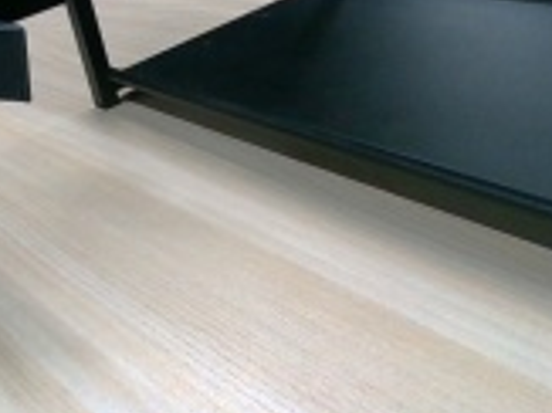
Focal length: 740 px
pixel (x=516, y=346) camera range - 224 mm
measured depth of pixel (x=198, y=137) - 363 mm
pixel (x=72, y=336) camera range - 249 mm
distance from camera to pixel (x=157, y=228) - 299 mm
distance camera to pixel (x=472, y=130) - 310 mm
pixel (x=313, y=123) distance from viewpoint - 331 mm
